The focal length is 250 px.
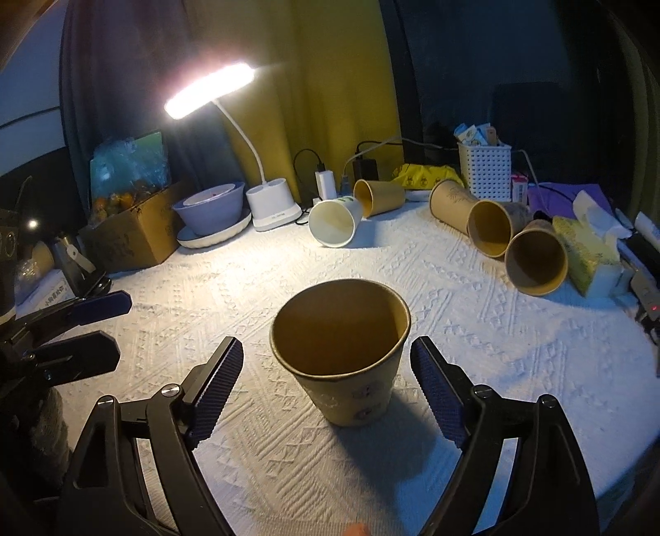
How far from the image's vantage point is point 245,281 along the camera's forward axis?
1.107ft

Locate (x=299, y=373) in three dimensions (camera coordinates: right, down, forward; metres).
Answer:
(-0.012, 0.045, 0.105)

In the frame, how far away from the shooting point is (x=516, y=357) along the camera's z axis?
0.156 meters

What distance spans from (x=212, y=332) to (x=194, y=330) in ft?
0.096

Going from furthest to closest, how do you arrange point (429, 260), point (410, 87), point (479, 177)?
point (410, 87) > point (479, 177) > point (429, 260)

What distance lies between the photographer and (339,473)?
12.2 cm

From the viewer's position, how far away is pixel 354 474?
120 millimetres

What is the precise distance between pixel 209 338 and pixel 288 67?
49.9 centimetres

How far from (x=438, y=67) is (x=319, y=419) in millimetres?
722

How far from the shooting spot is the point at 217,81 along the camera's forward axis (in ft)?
0.936

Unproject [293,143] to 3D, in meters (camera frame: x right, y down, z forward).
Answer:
(-0.067, -0.268, 0.483)

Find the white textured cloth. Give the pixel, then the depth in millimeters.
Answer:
(474, 338), 187 millimeters

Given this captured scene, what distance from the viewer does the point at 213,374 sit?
0.272ft

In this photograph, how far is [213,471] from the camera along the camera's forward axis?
0.126m

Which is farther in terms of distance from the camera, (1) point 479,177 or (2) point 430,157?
(2) point 430,157

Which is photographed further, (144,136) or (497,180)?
(144,136)

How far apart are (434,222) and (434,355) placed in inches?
13.50

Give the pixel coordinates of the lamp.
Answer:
(210, 89)

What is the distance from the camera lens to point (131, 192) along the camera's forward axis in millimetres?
414
